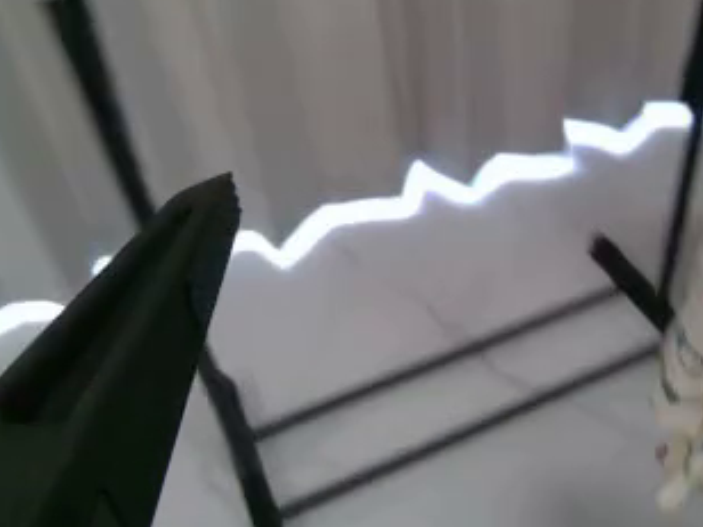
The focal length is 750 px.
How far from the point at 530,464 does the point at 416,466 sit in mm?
168

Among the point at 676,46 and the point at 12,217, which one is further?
the point at 676,46

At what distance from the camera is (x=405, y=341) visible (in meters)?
1.274

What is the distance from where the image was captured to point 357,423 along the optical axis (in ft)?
3.849

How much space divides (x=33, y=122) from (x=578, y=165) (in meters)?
1.022

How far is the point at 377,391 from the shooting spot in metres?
1.208

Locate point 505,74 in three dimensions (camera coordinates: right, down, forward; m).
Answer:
(0.298, -0.364, 1.388)

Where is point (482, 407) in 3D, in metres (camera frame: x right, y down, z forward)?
(0.209, 0.226, 1.167)

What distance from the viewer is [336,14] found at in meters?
1.223

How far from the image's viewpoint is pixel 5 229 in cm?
124.0

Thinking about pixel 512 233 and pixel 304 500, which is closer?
pixel 304 500

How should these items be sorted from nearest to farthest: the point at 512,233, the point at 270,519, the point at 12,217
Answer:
the point at 270,519 < the point at 12,217 < the point at 512,233

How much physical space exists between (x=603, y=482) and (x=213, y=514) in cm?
55.4

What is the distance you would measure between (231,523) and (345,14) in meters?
0.799

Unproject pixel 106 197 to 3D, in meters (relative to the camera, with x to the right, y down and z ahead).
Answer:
(-0.402, -0.113, 1.304)

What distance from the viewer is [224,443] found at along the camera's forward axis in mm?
1169

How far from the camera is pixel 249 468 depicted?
107.3 centimetres

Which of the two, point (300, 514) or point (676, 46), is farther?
point (676, 46)

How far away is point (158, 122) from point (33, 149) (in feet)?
0.615

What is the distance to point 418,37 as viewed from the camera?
1310 millimetres

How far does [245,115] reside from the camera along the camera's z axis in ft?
4.153

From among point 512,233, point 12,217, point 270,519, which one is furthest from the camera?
point 512,233

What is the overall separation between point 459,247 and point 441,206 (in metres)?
0.114
